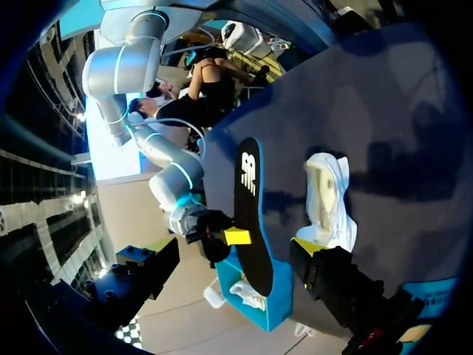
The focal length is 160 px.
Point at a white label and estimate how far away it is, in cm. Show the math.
Position in the image: (248, 166)
Edges: (248, 154), (248, 189)
Size in pixels = 189 - 154 = 35 px
True size ≈ 4.8 cm
Depth = focal length * true size / size in pixels = 160 * 4.8 / 35 = 21.9 cm
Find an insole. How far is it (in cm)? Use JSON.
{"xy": [253, 255], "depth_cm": 22.0}
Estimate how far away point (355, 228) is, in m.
0.28
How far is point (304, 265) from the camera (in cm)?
7.7
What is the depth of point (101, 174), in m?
1.35
